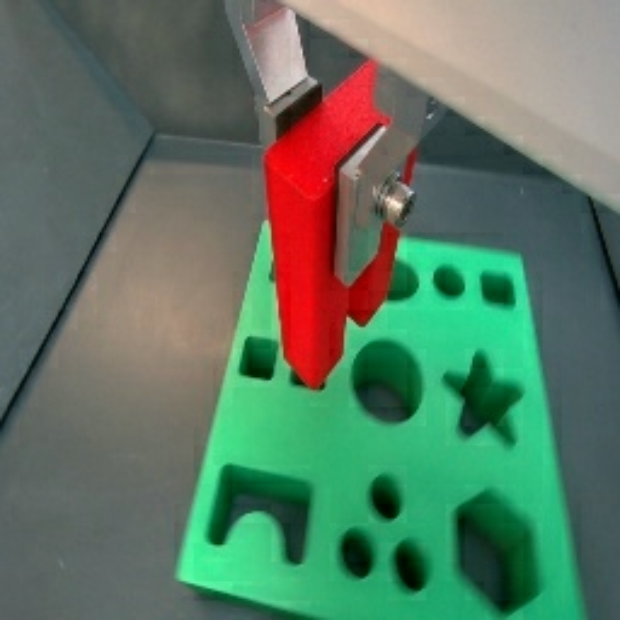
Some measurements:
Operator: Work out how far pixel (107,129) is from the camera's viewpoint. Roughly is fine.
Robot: Around 45 centimeters
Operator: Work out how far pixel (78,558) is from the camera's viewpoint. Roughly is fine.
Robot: Around 27 centimeters
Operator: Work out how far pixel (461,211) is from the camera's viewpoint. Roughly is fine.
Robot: Around 42 centimeters
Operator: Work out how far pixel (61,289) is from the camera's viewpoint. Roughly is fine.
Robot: Around 37 centimeters
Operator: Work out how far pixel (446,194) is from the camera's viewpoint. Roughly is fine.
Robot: Around 43 centimeters
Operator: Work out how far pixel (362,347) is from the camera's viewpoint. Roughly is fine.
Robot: Around 29 centimeters
